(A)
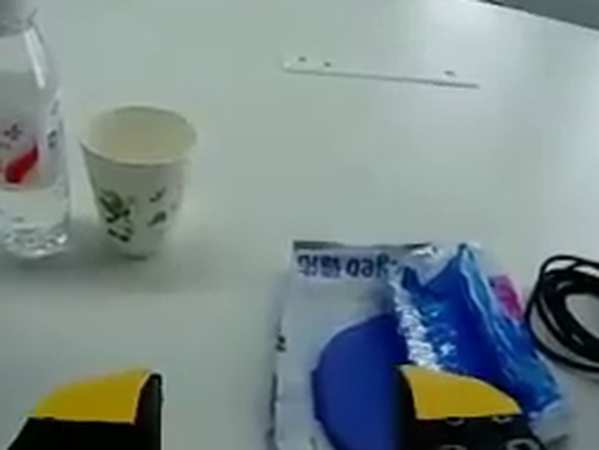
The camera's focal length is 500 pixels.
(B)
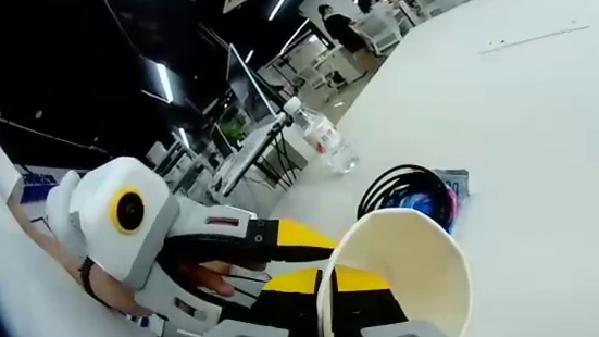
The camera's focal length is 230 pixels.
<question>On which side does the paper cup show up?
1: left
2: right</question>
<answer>2: right</answer>
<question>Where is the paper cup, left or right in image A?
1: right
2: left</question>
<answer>2: left</answer>
